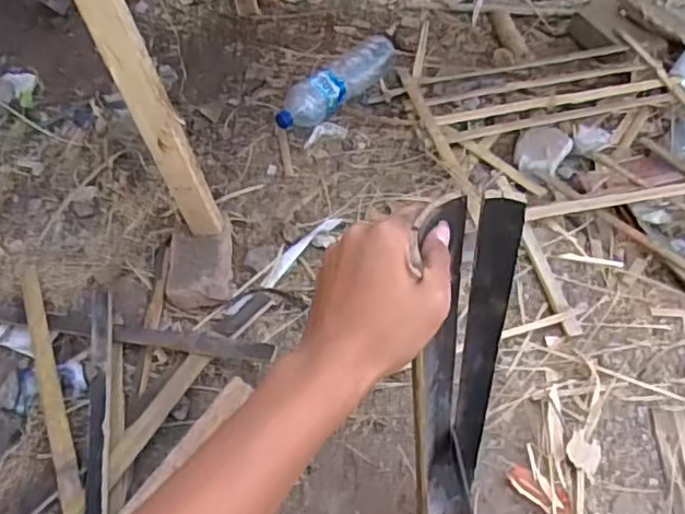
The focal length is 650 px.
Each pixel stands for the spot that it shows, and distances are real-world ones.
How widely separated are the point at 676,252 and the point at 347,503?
2.059 ft

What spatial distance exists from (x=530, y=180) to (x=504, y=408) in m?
0.45

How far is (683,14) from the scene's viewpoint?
147.4cm

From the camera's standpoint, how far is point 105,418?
82.8cm

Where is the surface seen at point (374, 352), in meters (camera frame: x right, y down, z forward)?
(0.018, 0.054, 0.369)

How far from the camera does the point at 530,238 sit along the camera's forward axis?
3.443ft

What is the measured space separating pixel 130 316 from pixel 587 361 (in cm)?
66.7

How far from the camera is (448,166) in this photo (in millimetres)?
1132

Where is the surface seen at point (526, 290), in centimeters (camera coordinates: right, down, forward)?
(28.4, 5.1, 100.5)

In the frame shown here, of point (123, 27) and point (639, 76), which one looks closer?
point (123, 27)

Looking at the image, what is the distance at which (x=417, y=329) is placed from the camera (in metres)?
0.38

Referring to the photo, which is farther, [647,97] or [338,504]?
[647,97]

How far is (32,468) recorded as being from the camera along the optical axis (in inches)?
32.91

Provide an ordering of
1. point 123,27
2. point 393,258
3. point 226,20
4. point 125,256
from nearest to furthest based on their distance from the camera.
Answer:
point 393,258, point 123,27, point 125,256, point 226,20

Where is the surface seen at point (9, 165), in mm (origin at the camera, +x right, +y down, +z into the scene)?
(-616, -169, 1201)

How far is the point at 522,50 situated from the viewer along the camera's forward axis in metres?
1.42

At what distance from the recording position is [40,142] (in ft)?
4.10

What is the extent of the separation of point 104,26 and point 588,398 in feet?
2.54

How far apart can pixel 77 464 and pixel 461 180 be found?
0.73m

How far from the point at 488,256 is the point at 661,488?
51.6 cm

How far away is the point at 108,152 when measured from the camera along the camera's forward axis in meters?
1.23

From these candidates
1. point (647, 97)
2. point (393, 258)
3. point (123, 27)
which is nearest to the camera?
point (393, 258)

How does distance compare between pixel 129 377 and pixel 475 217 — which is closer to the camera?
pixel 129 377
